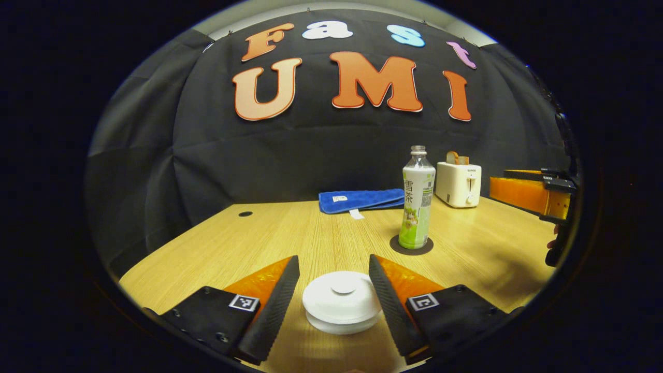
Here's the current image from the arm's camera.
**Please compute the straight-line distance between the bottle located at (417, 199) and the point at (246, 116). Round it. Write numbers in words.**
seventy-one centimetres

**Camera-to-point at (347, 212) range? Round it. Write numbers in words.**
fifty-six centimetres

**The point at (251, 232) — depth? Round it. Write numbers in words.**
forty-two centimetres

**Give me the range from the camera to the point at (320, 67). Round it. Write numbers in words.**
fifty-one centimetres

